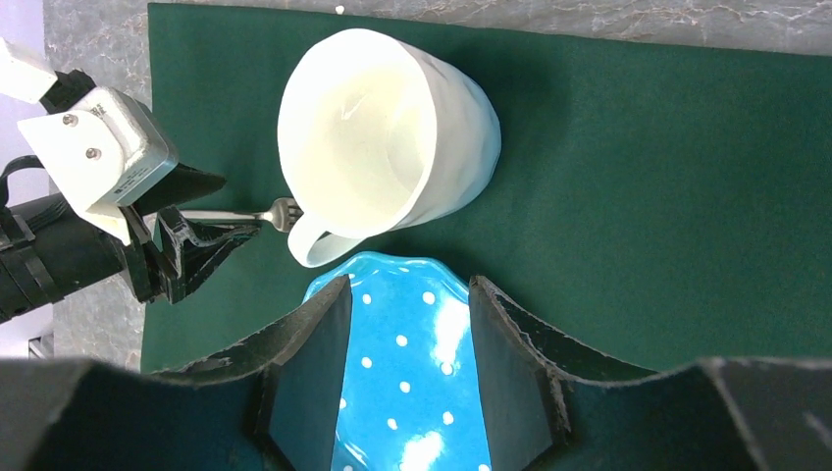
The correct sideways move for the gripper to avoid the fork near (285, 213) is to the right.
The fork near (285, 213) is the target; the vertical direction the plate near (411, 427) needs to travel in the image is up.
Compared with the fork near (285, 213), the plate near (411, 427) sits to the right in the photo.
